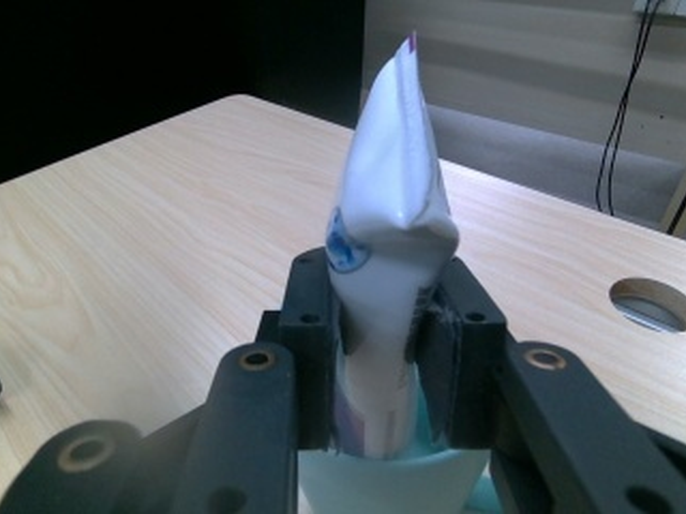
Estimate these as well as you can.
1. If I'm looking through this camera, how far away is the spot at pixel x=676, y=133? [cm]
125.6 cm
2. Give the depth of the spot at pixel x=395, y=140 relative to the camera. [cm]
7.6 cm
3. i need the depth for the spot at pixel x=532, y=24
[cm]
132.2 cm
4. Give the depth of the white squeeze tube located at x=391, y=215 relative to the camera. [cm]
7.4 cm
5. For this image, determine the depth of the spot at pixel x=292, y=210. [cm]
42.0 cm
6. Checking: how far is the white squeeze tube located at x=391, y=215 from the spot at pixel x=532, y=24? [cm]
150.4 cm
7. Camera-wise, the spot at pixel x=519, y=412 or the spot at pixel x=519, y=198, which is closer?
the spot at pixel x=519, y=412
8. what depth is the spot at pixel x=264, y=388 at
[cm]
6.4 cm
